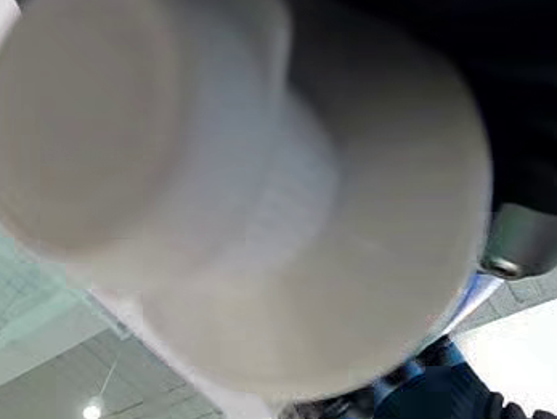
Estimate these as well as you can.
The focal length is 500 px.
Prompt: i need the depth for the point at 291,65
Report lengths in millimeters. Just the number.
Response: 75

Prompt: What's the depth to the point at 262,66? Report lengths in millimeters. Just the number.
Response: 66

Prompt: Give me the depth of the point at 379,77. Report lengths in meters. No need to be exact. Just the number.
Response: 0.08

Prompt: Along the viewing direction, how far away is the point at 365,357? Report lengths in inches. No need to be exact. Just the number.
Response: 3

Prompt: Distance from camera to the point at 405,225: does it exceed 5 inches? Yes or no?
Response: No.

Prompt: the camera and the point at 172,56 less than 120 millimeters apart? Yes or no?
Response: Yes.

